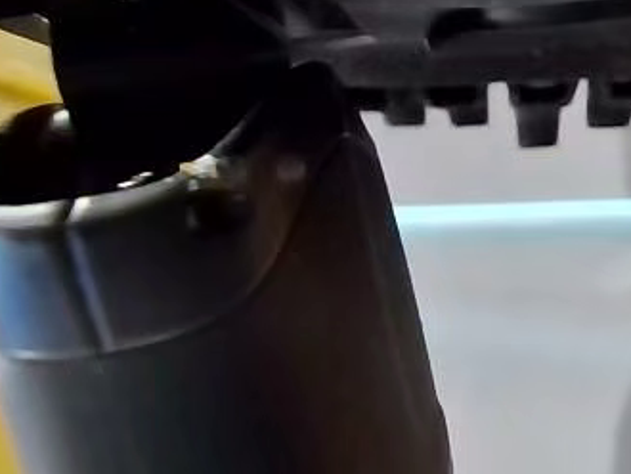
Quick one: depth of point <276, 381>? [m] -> 0.067
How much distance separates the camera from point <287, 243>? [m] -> 0.067
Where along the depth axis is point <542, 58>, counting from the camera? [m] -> 0.080
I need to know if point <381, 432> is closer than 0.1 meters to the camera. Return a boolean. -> true
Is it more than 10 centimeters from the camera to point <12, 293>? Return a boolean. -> false
